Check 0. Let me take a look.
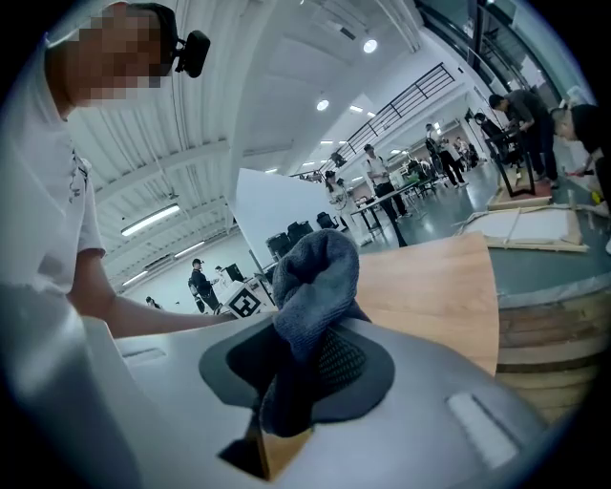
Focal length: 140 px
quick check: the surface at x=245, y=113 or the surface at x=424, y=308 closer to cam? The surface at x=424, y=308.
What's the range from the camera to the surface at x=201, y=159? 1.69 m.
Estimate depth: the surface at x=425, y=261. 0.50 m.
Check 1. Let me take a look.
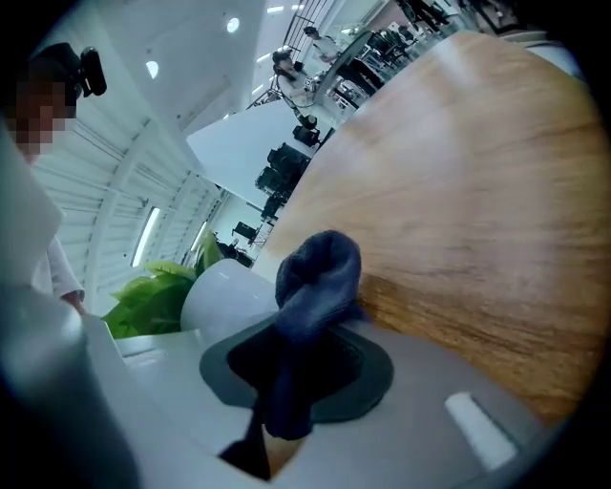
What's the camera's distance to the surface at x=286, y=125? 4.03 m.
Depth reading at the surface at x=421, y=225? 0.10 m.
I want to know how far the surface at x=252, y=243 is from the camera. 3.14 m.
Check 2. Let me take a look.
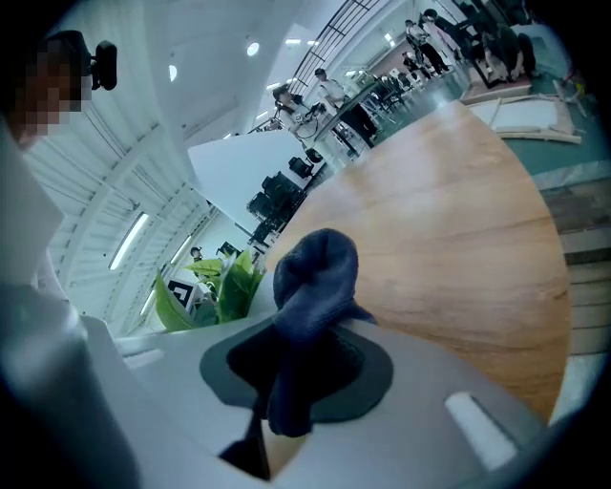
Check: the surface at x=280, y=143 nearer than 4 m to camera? No.
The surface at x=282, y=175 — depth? 3.65 m.
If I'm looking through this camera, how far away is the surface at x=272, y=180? 3.35 m.
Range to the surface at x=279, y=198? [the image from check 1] 1.83 m.
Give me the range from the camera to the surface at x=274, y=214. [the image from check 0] 4.15 m.
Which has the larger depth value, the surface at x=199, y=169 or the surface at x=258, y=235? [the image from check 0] The surface at x=258, y=235.
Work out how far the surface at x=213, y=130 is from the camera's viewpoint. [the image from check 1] 3.09 m.
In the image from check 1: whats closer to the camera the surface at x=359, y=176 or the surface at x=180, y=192 The surface at x=359, y=176.
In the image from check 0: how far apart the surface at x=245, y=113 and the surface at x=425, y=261 2.20 m.
